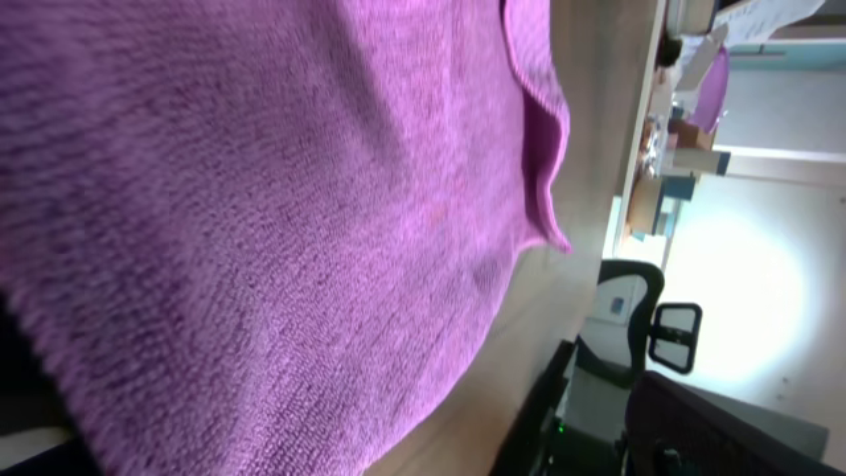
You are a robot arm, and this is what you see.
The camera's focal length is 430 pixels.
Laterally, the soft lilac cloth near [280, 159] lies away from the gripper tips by 3.2 cm to the left.
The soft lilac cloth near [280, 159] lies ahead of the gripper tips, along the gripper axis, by 2.4 cm.
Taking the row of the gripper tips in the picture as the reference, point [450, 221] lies above it.
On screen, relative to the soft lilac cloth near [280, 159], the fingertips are lower.
